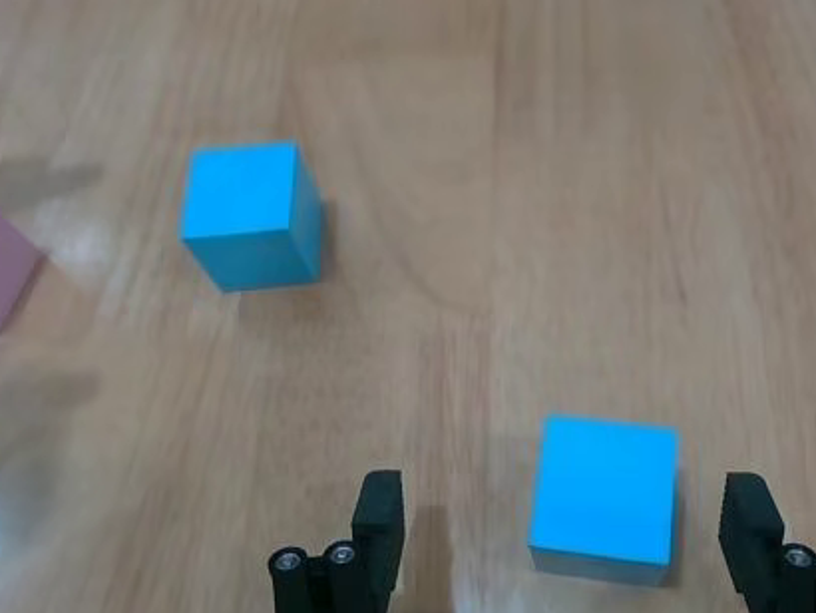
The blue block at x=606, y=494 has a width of 1.2 inches.
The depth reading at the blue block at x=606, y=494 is 6.7 inches.
